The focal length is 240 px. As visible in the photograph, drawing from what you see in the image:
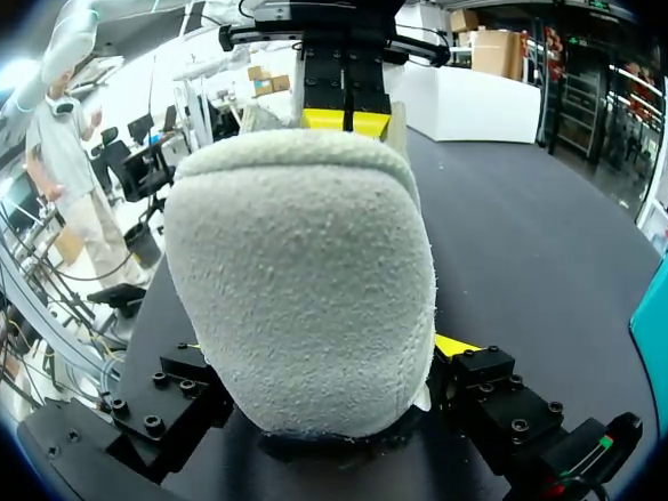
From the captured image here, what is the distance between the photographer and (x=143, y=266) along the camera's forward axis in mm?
1347

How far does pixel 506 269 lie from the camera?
149 mm

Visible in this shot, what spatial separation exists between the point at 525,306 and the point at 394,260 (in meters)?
0.14

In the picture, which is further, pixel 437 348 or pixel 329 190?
pixel 437 348

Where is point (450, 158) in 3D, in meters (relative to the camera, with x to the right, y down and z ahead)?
(0.175, -0.140, 0.315)

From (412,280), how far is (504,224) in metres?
0.20

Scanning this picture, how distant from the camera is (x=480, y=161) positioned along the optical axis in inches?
11.92

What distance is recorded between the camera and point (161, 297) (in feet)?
0.56

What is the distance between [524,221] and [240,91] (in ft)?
14.61

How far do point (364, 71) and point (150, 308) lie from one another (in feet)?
0.79

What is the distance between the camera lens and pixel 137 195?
61.09 inches

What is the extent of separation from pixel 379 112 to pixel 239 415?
0.583ft

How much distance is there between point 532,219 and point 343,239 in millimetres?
252

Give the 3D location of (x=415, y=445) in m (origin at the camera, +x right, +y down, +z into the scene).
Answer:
(0.037, 0.090, 0.080)

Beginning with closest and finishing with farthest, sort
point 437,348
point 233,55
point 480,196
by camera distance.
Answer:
point 437,348, point 480,196, point 233,55

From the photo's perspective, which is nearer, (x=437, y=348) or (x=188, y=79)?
(x=437, y=348)

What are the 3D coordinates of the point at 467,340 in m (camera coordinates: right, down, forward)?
(0.077, 0.052, 0.117)

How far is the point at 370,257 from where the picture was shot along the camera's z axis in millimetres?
49

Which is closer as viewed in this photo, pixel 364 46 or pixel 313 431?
pixel 313 431

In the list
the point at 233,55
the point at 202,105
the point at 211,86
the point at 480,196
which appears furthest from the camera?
the point at 211,86

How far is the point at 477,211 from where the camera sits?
20.7 centimetres

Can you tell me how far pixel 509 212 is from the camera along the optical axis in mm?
201

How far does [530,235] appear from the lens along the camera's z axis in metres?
0.17
